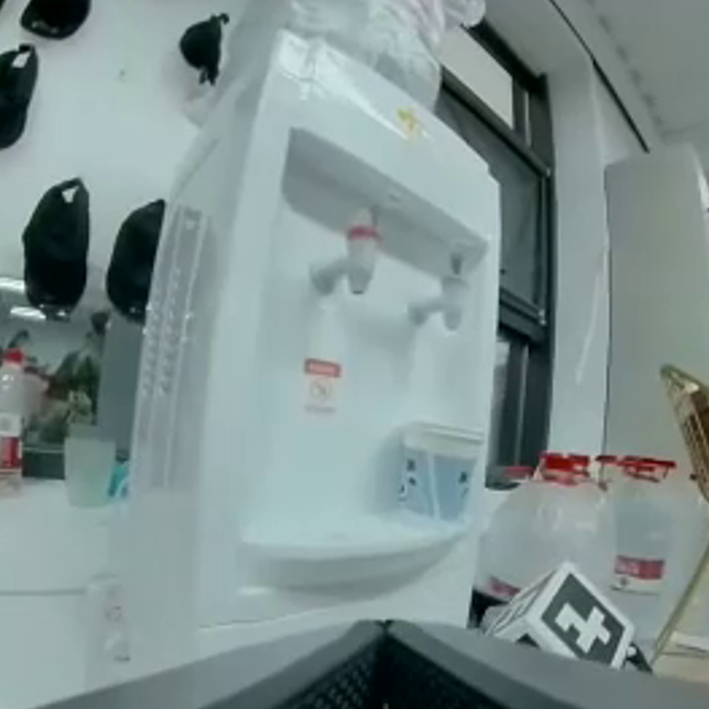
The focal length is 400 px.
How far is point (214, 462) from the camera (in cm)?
22.8
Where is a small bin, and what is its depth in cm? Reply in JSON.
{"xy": [438, 467], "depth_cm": 32.4}
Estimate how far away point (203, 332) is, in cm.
24.0
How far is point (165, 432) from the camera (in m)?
0.290
